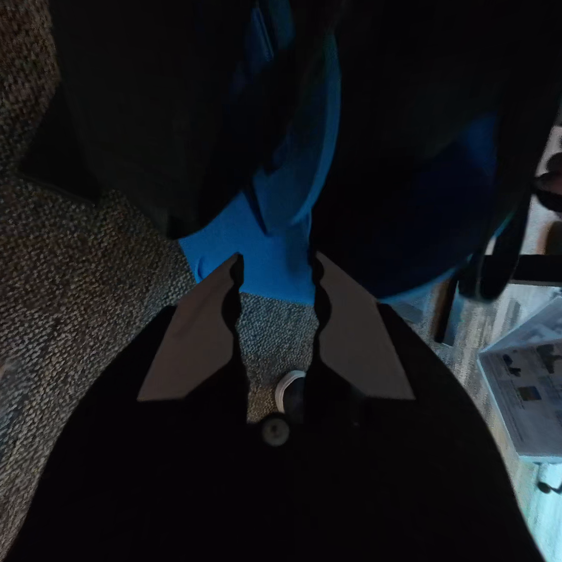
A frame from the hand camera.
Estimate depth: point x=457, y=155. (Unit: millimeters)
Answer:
186 millimeters
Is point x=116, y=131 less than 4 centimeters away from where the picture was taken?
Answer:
no
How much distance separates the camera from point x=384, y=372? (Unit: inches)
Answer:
2.7 inches
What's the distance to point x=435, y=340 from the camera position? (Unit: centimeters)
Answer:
80.2 centimeters
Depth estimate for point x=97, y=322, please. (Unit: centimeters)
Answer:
34.0 centimeters
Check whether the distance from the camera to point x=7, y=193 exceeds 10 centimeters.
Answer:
yes
